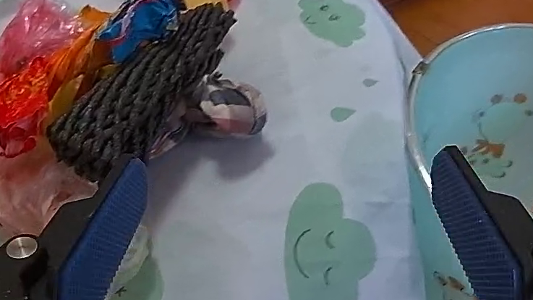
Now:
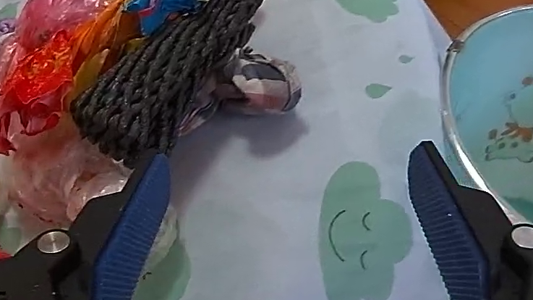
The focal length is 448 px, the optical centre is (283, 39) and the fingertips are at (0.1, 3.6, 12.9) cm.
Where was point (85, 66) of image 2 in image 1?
[61, 91]
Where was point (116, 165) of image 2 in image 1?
[90, 186]
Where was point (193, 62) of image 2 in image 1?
[162, 88]
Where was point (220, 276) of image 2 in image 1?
[191, 294]
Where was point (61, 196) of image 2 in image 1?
[38, 215]
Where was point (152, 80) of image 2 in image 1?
[122, 106]
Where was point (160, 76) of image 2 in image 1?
[130, 102]
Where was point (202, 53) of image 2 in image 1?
[171, 80]
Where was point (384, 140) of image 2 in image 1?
[348, 162]
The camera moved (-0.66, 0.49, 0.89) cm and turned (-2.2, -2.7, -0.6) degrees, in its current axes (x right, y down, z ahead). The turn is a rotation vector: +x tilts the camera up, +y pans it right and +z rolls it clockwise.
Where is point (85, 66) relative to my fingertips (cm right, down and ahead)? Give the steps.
In image 1: (61, 91)
Lens distortion: too large to triangulate
Depth by eye ≈ 21.1 cm
Right of the camera ≈ -10.0 cm
Down from the camera ≈ 1.4 cm
From the fingertips = (right, down, depth) − fingertips = (-10.0, 1.4, 21.1) − (0.1, 3.6, 12.9) = (-10.1, -2.2, 8.2) cm
Would closing now pinch that exact spot? no
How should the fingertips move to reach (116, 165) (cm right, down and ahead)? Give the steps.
In image 1: (90, 186)
Lens distortion: too large to triangulate
Depth by eye ≈ 18.6 cm
Right of the camera ≈ -7.5 cm
Down from the camera ≈ 5.7 cm
From the fingertips = (right, down, depth) − fingertips = (-7.5, 5.7, 18.6) − (0.1, 3.6, 12.9) = (-7.6, 2.1, 5.7) cm
Would closing now pinch that exact spot? no
